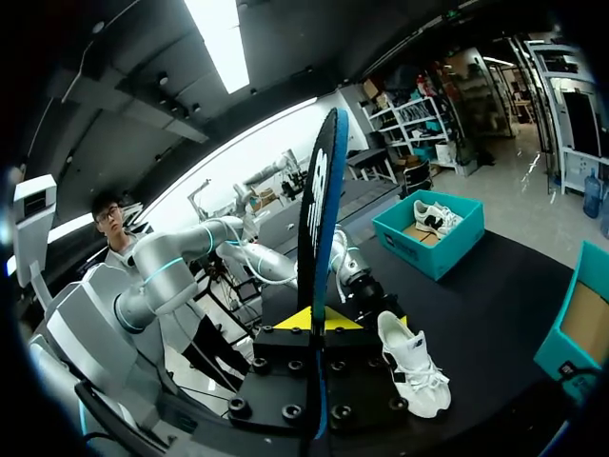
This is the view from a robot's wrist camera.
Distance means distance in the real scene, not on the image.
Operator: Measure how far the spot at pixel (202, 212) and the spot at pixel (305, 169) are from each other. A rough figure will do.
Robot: around 2.8 m
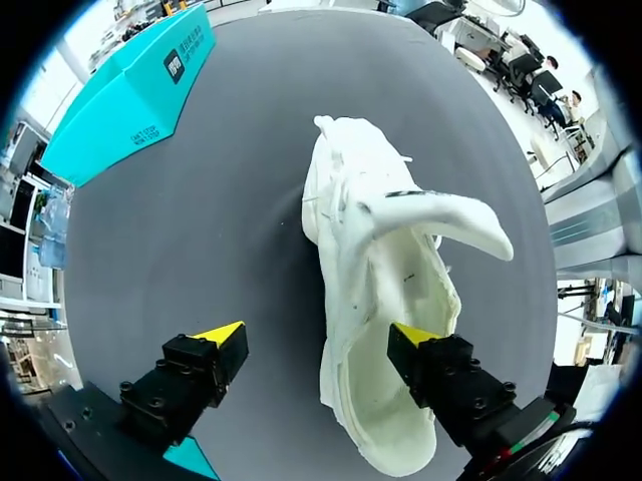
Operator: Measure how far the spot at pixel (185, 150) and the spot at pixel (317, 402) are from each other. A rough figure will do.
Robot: around 0.3 m
